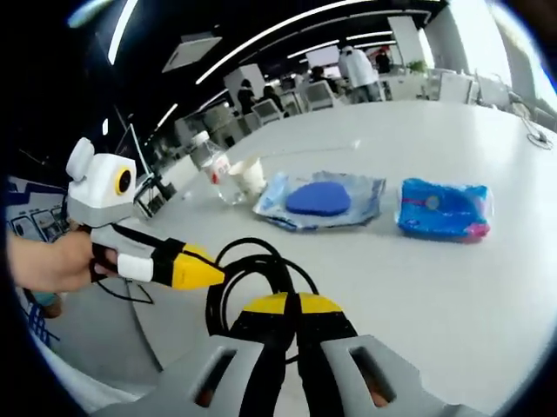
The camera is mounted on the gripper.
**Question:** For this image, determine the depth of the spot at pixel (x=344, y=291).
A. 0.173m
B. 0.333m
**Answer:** A.

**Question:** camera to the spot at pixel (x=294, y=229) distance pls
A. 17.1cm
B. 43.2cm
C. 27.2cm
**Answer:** C.

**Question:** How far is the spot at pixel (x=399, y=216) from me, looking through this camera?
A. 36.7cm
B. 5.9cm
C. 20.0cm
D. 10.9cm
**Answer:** C.

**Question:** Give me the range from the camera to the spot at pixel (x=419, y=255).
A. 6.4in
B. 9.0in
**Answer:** A.

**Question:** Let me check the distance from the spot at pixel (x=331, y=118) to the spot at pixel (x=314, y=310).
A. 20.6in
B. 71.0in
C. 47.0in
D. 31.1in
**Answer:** D.

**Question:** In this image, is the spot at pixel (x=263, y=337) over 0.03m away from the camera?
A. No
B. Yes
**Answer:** B.

